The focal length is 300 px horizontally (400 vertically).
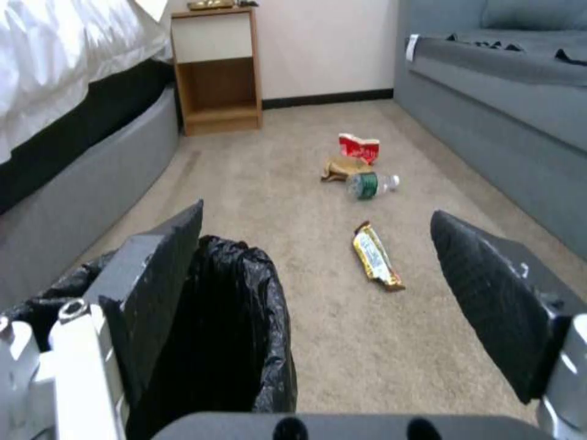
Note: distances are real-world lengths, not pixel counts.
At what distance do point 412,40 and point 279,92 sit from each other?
76.3 cm

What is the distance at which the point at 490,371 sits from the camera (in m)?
0.509

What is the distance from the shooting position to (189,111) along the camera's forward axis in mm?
1543

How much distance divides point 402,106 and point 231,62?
981mm

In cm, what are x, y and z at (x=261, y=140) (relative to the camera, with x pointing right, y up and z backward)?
(-15.2, 28.1, -142.5)

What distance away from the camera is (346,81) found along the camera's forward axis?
1815 mm

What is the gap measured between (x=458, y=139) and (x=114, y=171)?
4.020 feet

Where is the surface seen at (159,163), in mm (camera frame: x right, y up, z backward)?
(-524, 162, -1166)

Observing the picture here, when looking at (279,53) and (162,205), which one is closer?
(162,205)

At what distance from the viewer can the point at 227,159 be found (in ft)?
4.149

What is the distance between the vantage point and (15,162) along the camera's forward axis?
60.5 cm

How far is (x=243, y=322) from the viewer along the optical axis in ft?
1.026

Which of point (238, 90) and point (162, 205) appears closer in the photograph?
point (162, 205)

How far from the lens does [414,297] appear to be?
64.4cm

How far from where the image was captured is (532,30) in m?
1.205

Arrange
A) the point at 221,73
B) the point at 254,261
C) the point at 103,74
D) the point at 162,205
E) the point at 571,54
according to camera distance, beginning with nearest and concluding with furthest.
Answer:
the point at 254,261 < the point at 571,54 < the point at 103,74 < the point at 162,205 < the point at 221,73

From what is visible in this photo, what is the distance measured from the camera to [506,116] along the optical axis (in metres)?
0.874

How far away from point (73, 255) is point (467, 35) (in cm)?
144.6

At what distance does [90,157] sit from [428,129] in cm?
134.0

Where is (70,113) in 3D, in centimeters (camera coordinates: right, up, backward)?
(-58.0, 20.5, -76.3)

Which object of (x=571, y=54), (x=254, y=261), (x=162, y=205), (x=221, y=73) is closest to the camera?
(x=254, y=261)

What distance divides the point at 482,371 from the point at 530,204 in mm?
517

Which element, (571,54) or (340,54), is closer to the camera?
(571,54)
